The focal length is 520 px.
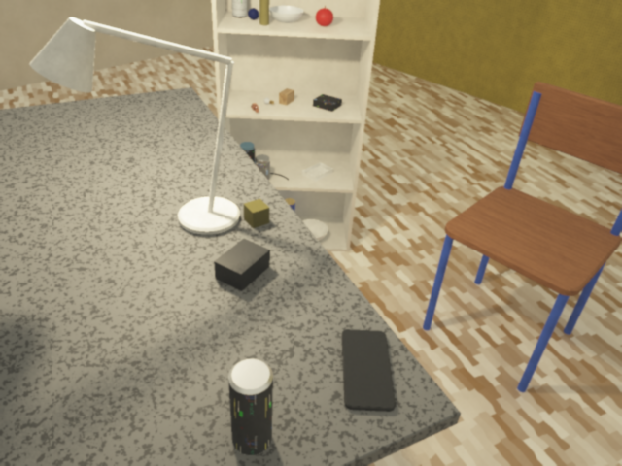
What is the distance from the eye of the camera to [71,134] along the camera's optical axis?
1404 mm

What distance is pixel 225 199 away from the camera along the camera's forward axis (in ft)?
3.774

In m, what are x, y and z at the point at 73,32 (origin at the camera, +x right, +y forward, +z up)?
(-0.357, 0.788, 0.301)

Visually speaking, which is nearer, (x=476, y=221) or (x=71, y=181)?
(x=71, y=181)

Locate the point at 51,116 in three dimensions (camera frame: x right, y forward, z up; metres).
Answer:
(-0.736, 1.485, 0.329)

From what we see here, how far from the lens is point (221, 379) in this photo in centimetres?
78.2

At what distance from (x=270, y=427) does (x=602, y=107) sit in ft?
4.762

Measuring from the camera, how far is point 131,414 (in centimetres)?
72.6

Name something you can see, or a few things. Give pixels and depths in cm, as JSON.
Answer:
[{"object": "block", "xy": [242, 264], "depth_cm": 93.7}, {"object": "phone", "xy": [366, 371], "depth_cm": 79.8}, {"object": "can", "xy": [251, 406], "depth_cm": 62.0}, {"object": "cube", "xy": [257, 213], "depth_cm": 108.1}]

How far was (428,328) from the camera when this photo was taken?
6.360 ft

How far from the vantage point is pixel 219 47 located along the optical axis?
181.5cm

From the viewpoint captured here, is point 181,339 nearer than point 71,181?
Yes

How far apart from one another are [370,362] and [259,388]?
253 mm

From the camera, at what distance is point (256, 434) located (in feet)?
2.149

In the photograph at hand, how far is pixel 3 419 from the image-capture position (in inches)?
27.87

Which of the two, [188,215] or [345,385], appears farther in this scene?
[188,215]

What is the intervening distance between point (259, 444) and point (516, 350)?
1.467 metres

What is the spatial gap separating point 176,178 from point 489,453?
1.193m
